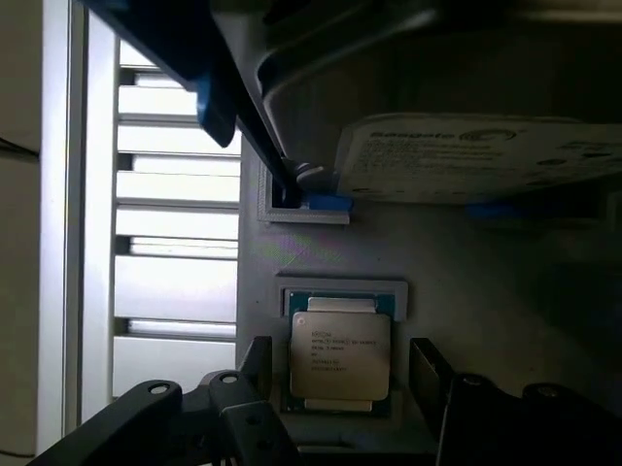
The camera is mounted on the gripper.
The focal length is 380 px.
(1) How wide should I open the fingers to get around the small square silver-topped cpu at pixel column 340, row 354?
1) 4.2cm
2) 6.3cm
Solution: 1
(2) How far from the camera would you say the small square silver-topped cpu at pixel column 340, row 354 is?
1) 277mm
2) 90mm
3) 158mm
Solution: 3
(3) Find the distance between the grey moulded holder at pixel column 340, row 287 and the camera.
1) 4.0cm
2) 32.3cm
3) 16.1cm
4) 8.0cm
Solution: 3
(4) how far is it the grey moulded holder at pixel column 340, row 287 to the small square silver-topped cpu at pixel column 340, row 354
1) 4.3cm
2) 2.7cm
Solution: 2
